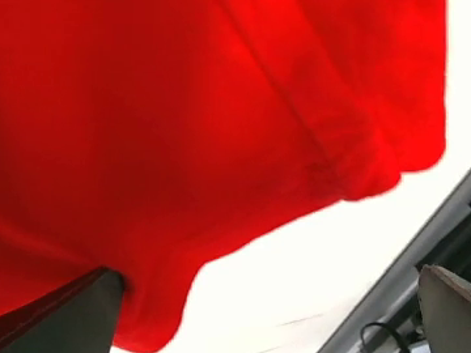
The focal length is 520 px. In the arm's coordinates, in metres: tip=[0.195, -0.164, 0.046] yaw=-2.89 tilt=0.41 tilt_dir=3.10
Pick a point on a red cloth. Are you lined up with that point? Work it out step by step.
Red cloth: pixel (127, 86)
Spot straight below the gripper: (239, 215)
Gap right in the picture ≈ -0.021 m
Gap up in the picture ≈ 0.059 m
Picture right, in the arm's axes = (cos(yaw), sin(yaw)) = (cos(-2.89), sin(-2.89)) = (-0.969, -0.249)
Picture up, in the arm's axes = (-sin(yaw), cos(yaw)) = (0.249, -0.969)
Move = gap right · picture right + gap up · picture up = -0.021 · (-0.969, -0.249) + 0.059 · (0.249, -0.969) = (0.035, -0.052) m
New position = tip + move = (0.195, -0.164) + (0.035, -0.052) = (0.230, -0.216) m
Distance to move = √(0.035² + (-0.052)²) = 0.063 m
Lined up (within 0.02 m)? 0.063 ≥ 0.02, so no
